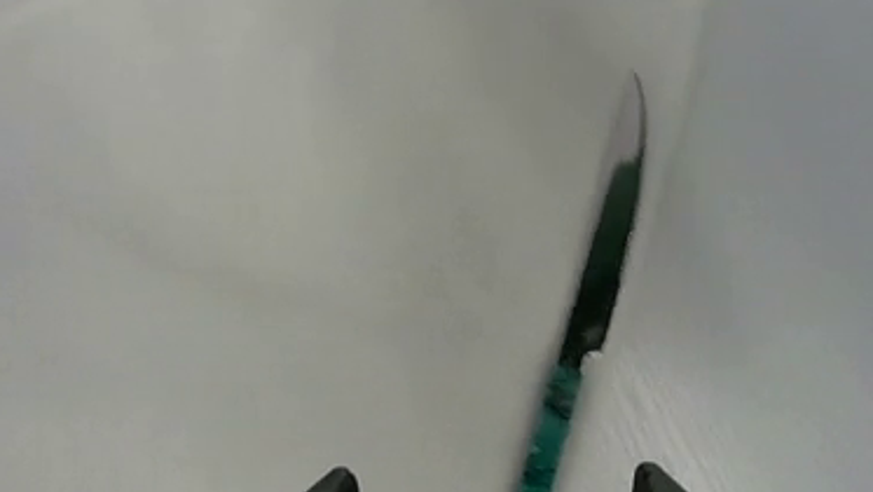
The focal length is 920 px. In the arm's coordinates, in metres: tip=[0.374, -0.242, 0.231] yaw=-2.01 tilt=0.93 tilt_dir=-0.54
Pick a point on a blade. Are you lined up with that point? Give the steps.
Blade: pixel (590, 315)
Spot straight below the gripper: (425, 419)
Gap right in the image ≈ 0.064 m
Gap up in the image ≈ 0.040 m
Image right, in the arm's axes = (cos(yaw), sin(yaw)) = (cos(-2.01), sin(-2.01)) = (-0.425, -0.905)
Image up, in the arm's axes = (-sin(yaw), cos(yaw)) = (0.905, -0.425)
Move = gap right × image right + gap up × image up = 0.064 × (-0.425, -0.905) + 0.040 × (0.905, -0.425) = (0.009, -0.075) m
Goal = tip + move = (0.374, -0.242) + (0.009, -0.075) = (0.383, -0.317) m
Distance to move = √(0.009² + (-0.075)²) = 0.076 m
Lined up (within 0.02 m)? 0.076 ≥ 0.02, so no
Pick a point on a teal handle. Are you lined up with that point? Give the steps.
Teal handle: pixel (534, 490)
Spot straight below the gripper: (425, 419)
Gap right in the image ≈ 0.042 m
Gap up in the image ≈ -0.028 m
Image right, in the arm's axes = (cos(yaw), sin(yaw)) = (cos(-2.01), sin(-2.01)) = (-0.425, -0.905)
Image up, in the arm's axes = (-sin(yaw), cos(yaw)) = (0.905, -0.425)
Move = gap right × image right + gap up × image up = 0.042 × (-0.425, -0.905) + (-0.028) × (0.905, -0.425) = (-0.043, -0.026) m
Goal = tip + move = (0.374, -0.242) + (-0.043, -0.026) = (0.331, -0.268) m
Distance to move = √((-0.043)² + (-0.026)²) = 0.050 m
Lined up (within 0.02 m)? 0.050 ≥ 0.02, so no
